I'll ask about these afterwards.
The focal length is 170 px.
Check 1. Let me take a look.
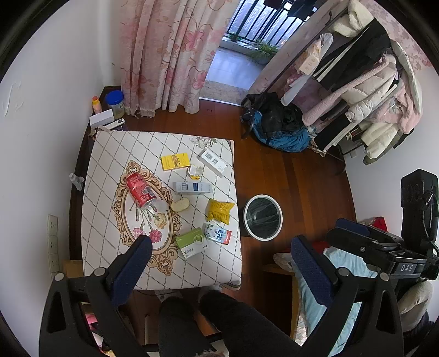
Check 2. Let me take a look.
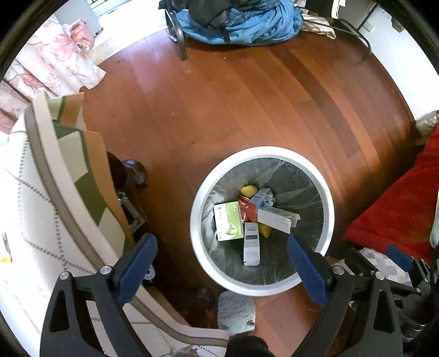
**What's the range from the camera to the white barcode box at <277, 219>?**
13.8 inches

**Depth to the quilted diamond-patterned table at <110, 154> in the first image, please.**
20.0 inches

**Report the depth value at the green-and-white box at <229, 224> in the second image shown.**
14.6 inches

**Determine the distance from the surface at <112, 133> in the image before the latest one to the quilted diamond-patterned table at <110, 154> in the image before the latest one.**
3.6 inches

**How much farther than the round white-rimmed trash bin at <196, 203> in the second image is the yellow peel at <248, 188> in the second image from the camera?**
7.6 inches

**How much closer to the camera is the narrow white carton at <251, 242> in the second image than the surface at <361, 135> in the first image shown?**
27.8 inches

